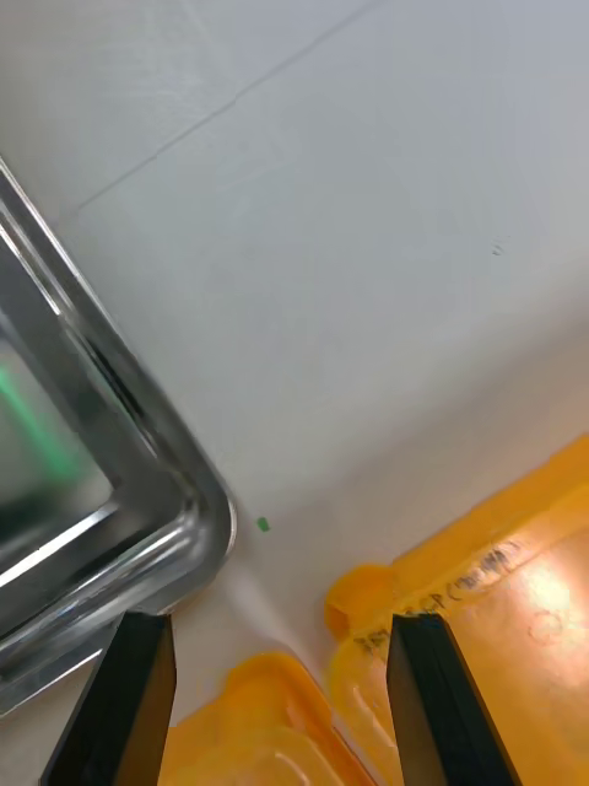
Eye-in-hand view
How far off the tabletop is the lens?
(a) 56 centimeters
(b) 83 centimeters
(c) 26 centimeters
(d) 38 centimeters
c
